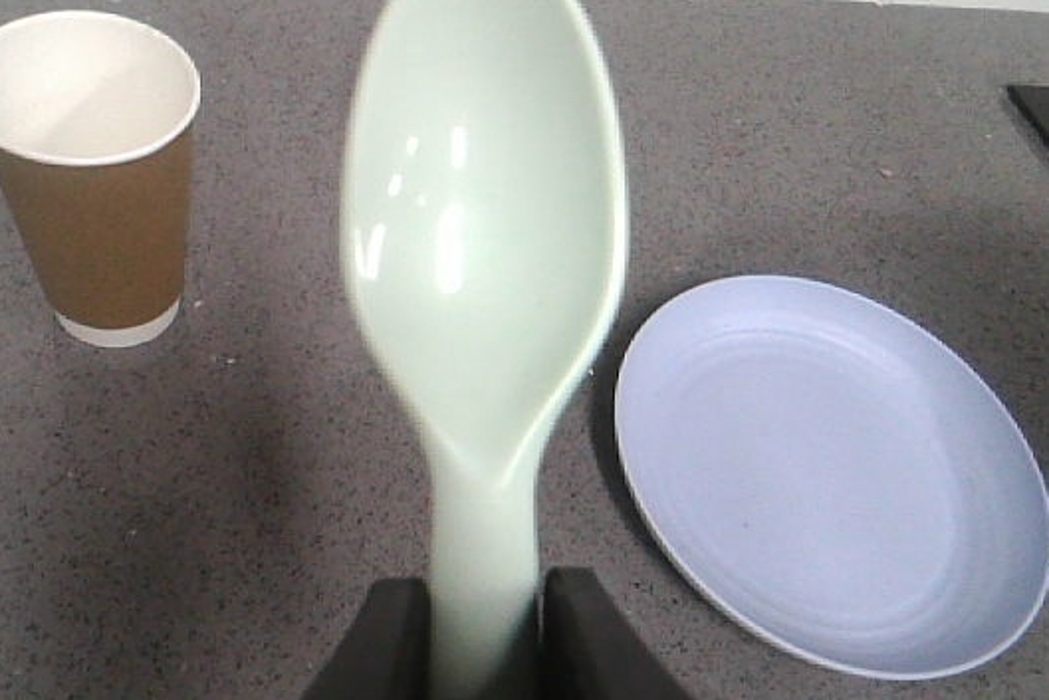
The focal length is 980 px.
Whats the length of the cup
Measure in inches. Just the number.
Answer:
5.3
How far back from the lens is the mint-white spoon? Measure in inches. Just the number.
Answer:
5.2
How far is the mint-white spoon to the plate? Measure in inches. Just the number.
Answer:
16.1
